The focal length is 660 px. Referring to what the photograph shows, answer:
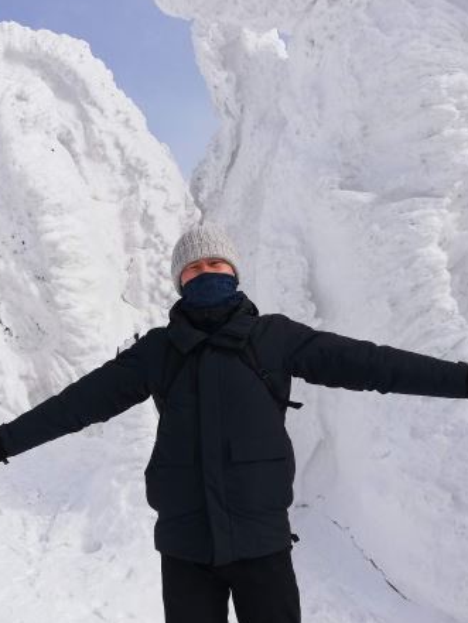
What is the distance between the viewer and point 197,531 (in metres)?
2.07

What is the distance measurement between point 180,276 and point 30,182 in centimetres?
550

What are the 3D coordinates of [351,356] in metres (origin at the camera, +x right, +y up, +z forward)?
(0.37, -0.15, 2.13)

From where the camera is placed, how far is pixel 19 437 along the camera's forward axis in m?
2.18

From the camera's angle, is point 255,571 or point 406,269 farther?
point 406,269

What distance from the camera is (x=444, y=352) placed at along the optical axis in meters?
4.21

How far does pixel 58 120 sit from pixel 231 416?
6929 mm

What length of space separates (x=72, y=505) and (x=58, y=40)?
6.27 m

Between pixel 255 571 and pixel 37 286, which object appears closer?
pixel 255 571

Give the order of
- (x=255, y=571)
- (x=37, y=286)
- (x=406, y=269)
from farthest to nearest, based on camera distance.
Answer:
(x=37, y=286), (x=406, y=269), (x=255, y=571)

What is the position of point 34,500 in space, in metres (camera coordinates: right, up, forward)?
(-1.58, -1.50, 5.11)

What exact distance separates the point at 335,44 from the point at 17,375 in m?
4.31

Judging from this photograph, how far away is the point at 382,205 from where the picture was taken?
15.5 feet

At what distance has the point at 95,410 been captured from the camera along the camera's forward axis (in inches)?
86.6

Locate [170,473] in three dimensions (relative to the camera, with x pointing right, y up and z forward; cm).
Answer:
(-21, -53, 212)

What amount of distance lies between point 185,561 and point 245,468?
0.38m

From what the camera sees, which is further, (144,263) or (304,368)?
(144,263)

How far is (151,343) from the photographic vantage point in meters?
2.25

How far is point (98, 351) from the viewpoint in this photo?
714 cm

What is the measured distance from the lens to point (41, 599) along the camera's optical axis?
13.0 feet

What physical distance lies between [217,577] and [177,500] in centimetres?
30

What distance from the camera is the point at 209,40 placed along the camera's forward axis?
7.57 m

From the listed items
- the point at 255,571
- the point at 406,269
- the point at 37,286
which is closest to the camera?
the point at 255,571
